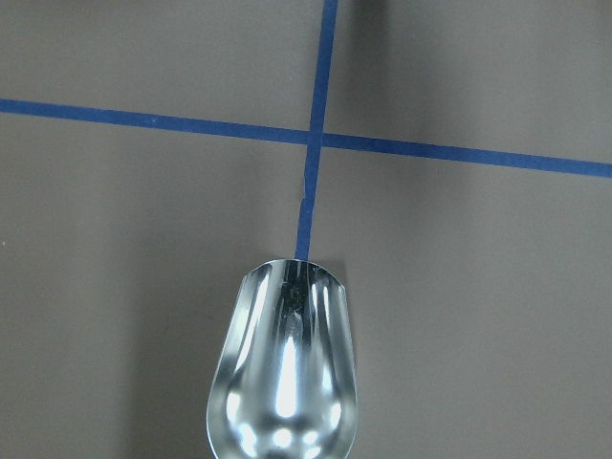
Estimate the camera's range to the surface at (69, 84). Give it in inches. Return JSON.
=> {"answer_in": 13}
Estimate the camera's range to the surface at (365, 370). Give it in inches. Return JSON.
=> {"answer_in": 13}
is the surface at (430, 39) closer than 8 inches to the camera
Return JSON.
=> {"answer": false}
How far off is the surface at (98, 48) from whoever took this picture? Give it in inches. Return JSON.
=> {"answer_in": 13}
I'd like the distance from the camera to the surface at (542, 243). Give it in inches. Return JSON.
=> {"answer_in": 13}
Camera-to-surface at (500, 92) range? Give it in inches. Return JSON.
=> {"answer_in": 13}
